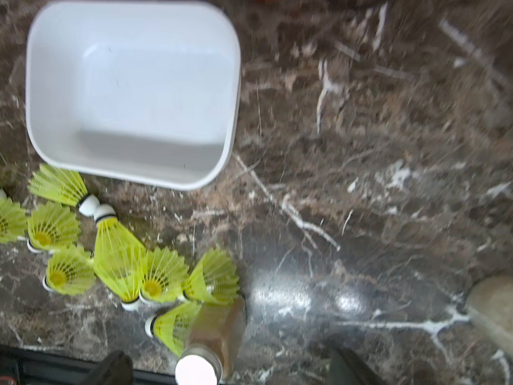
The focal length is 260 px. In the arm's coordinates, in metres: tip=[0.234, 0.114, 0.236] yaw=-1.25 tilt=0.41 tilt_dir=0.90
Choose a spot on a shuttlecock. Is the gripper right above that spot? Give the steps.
Shuttlecock: at (213, 282)
Where the gripper would land: (276, 234)
Offset right in the image: about -0.070 m
Offset up in the image: about -0.051 m
Image right, in the arm's axes = (cos(yaw), sin(yaw)) = (cos(-1.25), sin(-1.25)) = (0.315, -0.949)
Image up, in the arm's axes = (-sin(yaw), cos(yaw)) = (0.949, 0.315)
Move = offset right * image right + offset up * image up = -0.070 * (0.315, -0.949) + (-0.051) * (0.949, 0.315) = (-0.070, 0.050) m
Target = tip + move = (0.234, 0.114) + (-0.070, 0.050) = (0.164, 0.164) m
Distance to move = sqrt((-0.070)^2 + 0.050^2) = 0.086 m
Lined up (within 0.02 m)? 0.086 >= 0.02, so no
